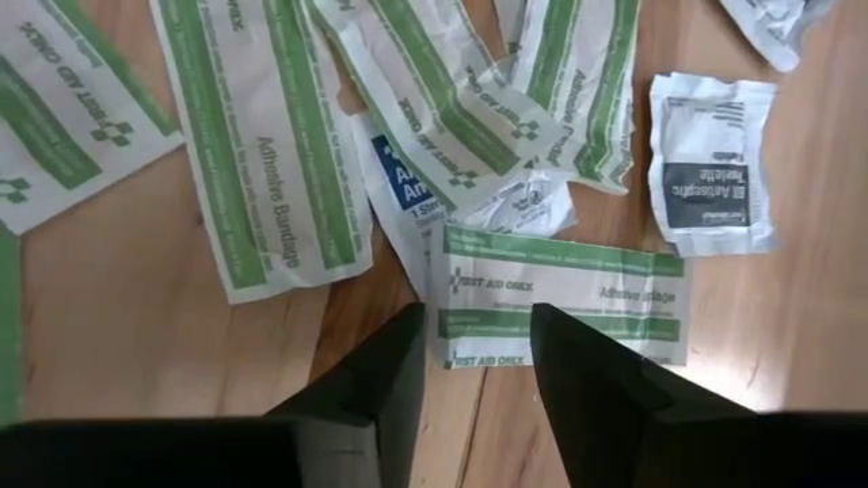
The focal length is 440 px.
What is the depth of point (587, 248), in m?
0.12
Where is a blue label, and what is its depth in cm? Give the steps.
Position in the image: (411, 191)
Endpoints: (374, 138), (418, 204)
Span in pixels = √((418 - 374)² + (204 - 138)²) = 79 px
True span ≈ 1.8 cm
Distance = focal length × true span / span in pixels = 440 × 1.8 / 79 = 10.0 cm
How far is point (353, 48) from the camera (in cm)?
9.8
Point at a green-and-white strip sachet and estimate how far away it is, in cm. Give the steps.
Position in the image: (251, 65)
Endpoints: (191, 154), (344, 115)
Span in pixels = √((344 - 191)² + (154 - 115)²) = 158 px
True span ≈ 3.2 cm
Distance = focal length × true span / span in pixels = 440 × 3.2 / 158 = 8.9 cm
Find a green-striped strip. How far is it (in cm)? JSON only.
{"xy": [185, 29], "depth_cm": 8.6}
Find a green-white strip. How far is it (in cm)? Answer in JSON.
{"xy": [468, 243], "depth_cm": 11.1}
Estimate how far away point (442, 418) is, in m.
0.11
